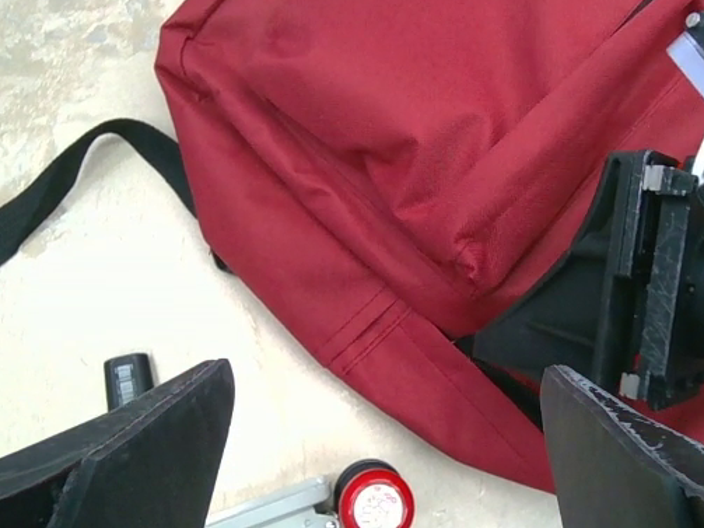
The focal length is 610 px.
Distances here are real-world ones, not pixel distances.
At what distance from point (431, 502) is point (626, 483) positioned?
0.935ft

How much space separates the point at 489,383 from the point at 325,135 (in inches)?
6.27

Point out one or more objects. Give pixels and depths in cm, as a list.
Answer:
- small round red cap (375, 506): 27.8 cm

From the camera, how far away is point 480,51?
0.31 m

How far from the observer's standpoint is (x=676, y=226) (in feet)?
0.65

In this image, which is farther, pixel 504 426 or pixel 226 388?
pixel 504 426

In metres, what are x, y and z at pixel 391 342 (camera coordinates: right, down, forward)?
(0.023, 0.044, 0.338)

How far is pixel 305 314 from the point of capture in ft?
1.14

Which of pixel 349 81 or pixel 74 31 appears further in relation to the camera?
pixel 74 31

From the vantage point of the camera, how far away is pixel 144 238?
38.6cm

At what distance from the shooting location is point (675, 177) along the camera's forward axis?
0.20 m

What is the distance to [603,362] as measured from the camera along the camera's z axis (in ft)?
0.72

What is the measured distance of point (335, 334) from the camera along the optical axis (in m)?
0.34

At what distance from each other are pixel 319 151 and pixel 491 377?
156mm

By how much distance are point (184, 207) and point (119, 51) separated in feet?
0.40

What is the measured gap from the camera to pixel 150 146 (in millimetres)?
400

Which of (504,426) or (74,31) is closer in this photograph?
(504,426)

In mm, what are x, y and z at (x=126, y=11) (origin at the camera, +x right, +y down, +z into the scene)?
(-152, -171, 430)
